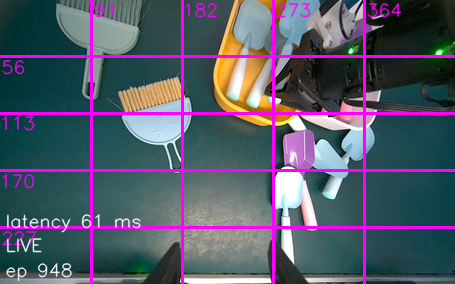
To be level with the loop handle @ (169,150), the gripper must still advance 20.4 cm.
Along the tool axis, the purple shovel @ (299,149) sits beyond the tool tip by 24.1 cm.
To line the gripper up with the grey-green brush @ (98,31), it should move 21.1 cm left and 13.3 cm up.
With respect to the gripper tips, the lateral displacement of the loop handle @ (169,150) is 10.5 cm left.
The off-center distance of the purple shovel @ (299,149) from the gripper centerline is 15.8 cm right.
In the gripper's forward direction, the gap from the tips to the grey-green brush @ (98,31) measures 25.7 cm.
